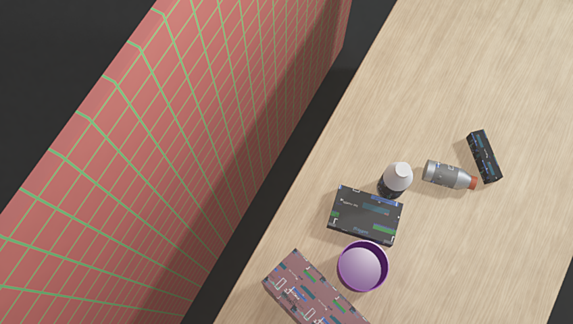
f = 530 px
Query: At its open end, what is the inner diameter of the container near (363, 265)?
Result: ~3.7 in
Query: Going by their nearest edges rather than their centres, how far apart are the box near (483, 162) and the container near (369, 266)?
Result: ~11.3 in
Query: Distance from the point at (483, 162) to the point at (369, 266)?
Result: ~13.0 in
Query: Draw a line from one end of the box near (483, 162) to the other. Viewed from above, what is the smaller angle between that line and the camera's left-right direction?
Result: ~75°
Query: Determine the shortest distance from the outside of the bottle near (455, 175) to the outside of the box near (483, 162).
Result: ~0.8 in
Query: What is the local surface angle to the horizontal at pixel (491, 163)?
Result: ~0°
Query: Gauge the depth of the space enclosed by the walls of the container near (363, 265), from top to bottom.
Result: ~2.8 in
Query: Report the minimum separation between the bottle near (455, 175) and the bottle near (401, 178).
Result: ~1.6 in
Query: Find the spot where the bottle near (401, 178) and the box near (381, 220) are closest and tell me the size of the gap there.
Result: ~0.2 in
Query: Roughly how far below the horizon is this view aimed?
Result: ~72°
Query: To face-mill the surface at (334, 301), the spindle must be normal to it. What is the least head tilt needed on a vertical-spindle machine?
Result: ~0°
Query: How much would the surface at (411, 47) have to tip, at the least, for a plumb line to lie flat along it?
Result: ~90°
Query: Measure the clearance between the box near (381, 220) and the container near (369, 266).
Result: ~0.6 in
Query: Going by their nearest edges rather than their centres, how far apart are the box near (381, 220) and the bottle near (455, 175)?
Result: ~2.8 in
